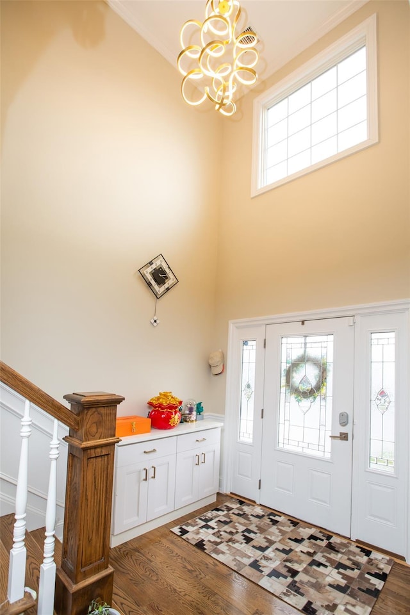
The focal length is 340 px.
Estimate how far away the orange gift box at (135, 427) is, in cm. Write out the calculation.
Edge pixels: (115, 428), (151, 425)
Actual size: about 32.6 cm
Size in the image = sqrt((151 - 115)^2 + (428 - 425)^2) = 36 px
Distance = focal length * actual size / size in the image = 340 * 32.6 / 36 = 307.9 cm
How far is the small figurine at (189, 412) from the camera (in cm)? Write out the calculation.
Edge pixels: (189, 400), (189, 423)
Actual size: about 26.8 cm
Size in the image = 423 - 400 = 23 px
Distance = focal length * actual size / size in the image = 340 * 26.8 / 23 = 396.2 cm
